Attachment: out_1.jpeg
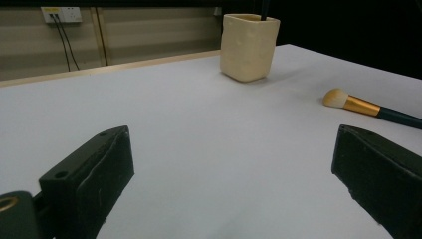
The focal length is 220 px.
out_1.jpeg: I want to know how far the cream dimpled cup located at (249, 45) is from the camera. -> The depth is 0.365 m.
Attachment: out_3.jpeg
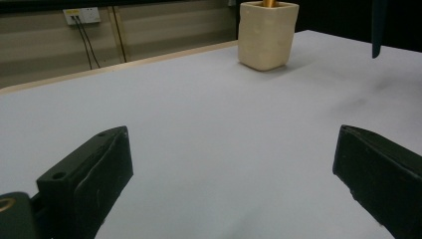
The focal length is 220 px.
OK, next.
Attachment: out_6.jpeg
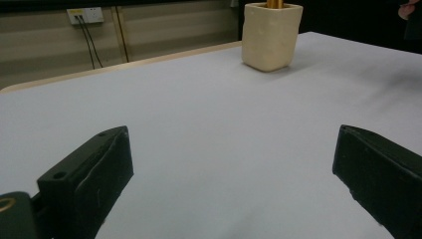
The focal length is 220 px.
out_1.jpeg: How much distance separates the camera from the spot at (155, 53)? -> The depth is 1.635 m.
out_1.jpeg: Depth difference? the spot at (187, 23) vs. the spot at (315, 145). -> 1.411 m, approximately.
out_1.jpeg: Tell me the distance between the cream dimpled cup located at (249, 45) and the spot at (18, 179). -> Straight line: 0.343 m.
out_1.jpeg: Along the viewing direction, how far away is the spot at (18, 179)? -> About 0.193 m from the camera.
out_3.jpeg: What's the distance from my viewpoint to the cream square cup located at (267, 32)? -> Somewhere near 0.359 m.
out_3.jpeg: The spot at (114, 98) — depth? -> The depth is 0.326 m.
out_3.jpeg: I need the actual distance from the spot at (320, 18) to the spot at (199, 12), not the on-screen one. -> They're about 0.925 m apart.
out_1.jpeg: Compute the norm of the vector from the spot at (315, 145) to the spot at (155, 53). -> 1.574 m or so.
